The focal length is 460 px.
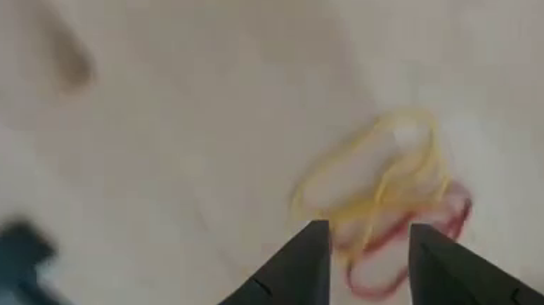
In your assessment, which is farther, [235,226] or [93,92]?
[235,226]

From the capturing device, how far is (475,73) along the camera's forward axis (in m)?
0.186

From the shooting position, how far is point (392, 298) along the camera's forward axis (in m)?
0.239

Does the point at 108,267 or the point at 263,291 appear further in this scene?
the point at 108,267

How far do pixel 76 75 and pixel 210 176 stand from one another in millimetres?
67

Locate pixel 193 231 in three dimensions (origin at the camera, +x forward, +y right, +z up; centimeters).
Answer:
(22.2, -3.6, -3.7)

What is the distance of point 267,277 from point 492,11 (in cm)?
15.5

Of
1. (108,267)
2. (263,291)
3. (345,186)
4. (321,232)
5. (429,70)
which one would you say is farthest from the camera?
(108,267)

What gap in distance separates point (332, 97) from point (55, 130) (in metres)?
0.116

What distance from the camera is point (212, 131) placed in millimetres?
200

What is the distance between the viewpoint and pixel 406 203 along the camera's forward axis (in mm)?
214

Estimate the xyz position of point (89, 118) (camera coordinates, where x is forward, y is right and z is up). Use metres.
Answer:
(0.199, -0.074, 0.014)

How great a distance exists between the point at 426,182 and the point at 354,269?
0.060 meters

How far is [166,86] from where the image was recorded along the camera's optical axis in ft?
0.629

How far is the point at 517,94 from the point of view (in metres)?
0.189

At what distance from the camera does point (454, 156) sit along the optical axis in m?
0.203

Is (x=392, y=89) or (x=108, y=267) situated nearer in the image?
(x=392, y=89)

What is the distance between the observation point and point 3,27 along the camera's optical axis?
18.3 centimetres

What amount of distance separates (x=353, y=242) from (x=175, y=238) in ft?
0.284

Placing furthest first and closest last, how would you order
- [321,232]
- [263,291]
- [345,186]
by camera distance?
[345,186]
[321,232]
[263,291]

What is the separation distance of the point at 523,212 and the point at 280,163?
0.413 ft

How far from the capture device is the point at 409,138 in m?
0.199

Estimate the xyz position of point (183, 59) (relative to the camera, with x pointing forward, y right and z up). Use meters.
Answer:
(0.187, -0.034, 0.037)
